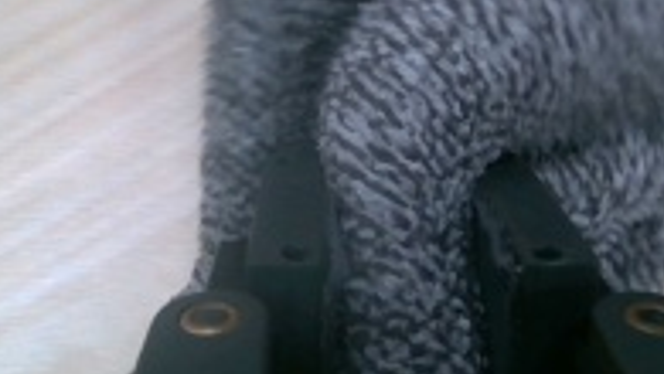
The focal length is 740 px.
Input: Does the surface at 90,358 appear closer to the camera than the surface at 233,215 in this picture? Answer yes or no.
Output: no
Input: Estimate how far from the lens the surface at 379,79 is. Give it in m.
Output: 0.077
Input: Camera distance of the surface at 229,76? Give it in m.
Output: 0.091
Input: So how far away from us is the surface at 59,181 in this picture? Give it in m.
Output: 0.121
